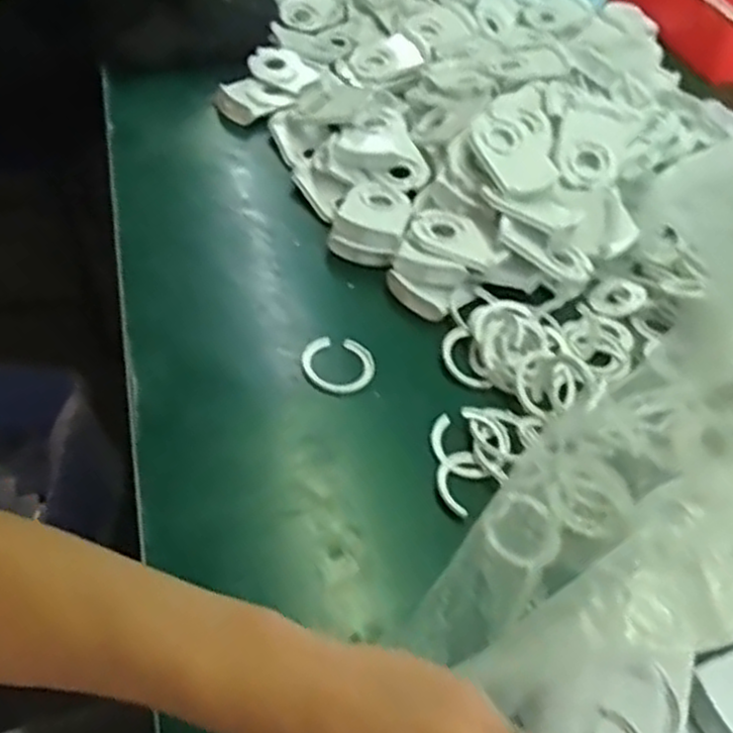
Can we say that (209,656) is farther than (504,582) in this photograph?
No

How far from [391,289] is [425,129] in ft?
0.720

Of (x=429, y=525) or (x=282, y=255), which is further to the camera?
(x=282, y=255)

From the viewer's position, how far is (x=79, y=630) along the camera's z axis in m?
0.327

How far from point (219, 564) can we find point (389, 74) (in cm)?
60.6

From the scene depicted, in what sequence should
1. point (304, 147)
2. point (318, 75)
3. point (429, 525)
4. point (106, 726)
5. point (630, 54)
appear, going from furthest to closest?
1. point (630, 54)
2. point (318, 75)
3. point (304, 147)
4. point (106, 726)
5. point (429, 525)

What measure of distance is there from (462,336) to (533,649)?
0.267 metres

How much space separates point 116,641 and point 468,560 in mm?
205

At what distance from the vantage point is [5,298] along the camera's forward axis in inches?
63.11

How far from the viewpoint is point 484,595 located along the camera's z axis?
1.402ft

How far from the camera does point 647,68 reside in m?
0.925

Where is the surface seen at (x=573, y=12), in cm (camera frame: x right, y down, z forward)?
(27.2, -46.4, 102.5)

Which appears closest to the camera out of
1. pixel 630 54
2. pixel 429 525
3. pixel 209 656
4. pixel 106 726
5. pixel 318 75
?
pixel 209 656

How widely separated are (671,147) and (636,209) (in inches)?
4.86

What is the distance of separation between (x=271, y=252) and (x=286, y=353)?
0.117 meters

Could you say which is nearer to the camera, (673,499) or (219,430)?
(673,499)

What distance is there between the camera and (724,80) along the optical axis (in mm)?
1066

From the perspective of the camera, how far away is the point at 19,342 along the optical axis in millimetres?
1659

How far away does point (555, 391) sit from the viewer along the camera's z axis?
572mm

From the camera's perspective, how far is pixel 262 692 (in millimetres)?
294

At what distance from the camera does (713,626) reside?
0.371 metres

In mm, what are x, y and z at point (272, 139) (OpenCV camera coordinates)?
(-96, -229, 778)

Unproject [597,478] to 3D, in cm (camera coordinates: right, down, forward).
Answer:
(15.3, 7.4, 51.8)
